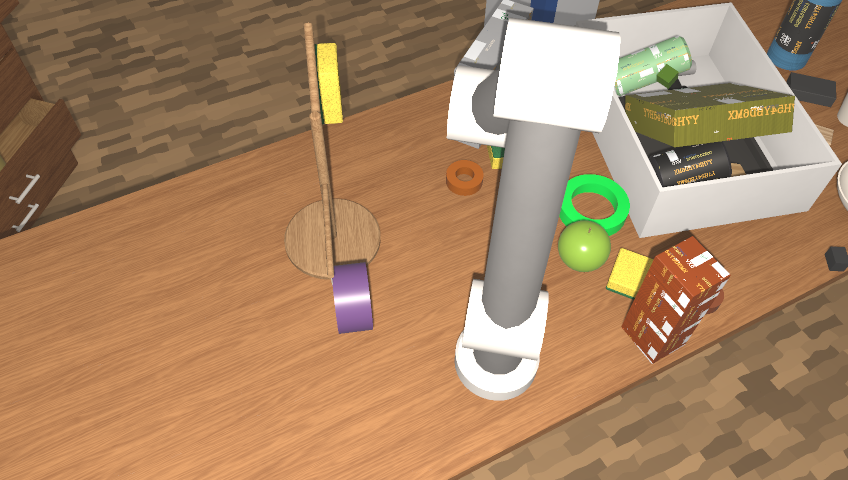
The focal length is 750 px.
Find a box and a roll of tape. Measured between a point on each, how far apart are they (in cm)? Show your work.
Box: at (710, 114), depth ~ 112.7 cm
Roll of tape: at (464, 185), depth ~ 124.7 cm
Gap in the image plane ~ 37.9 cm
Depth gap = 124.7 - 112.7 = 12.0 cm
Straight-line distance = sqrt(gap in the image plane**2 + depth gap**2) = sqrt(37.9**2 + 12.0**2) = 39.8 cm
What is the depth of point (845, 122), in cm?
136.3
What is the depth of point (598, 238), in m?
1.12
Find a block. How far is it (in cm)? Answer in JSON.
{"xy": [667, 76], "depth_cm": 128.8}
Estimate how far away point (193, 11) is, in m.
2.92
